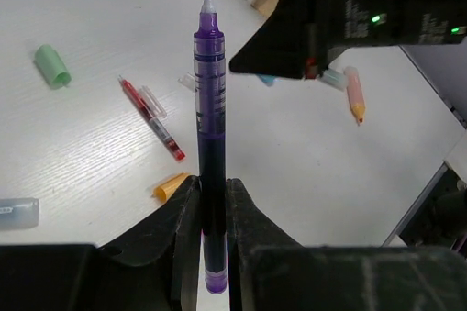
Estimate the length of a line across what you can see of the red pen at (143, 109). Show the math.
True span ≈ 12.2 cm
Edge pixels: (119, 77), (182, 160)
Span in the image = √((182 − 119)² + (160 − 77)²) = 104 px
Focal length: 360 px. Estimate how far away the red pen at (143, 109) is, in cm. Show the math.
Depth = focal length × true span ÷ span in the image = 360 × 12.2 ÷ 104 = 42.2 cm
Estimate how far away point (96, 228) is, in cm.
34.4
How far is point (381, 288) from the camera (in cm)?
3.1
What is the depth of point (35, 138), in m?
0.35
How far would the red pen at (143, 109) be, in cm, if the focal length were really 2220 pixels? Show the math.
Depth = focal length × true span ÷ span in the image = 2220 × 12.2 ÷ 104 = 260.4 cm
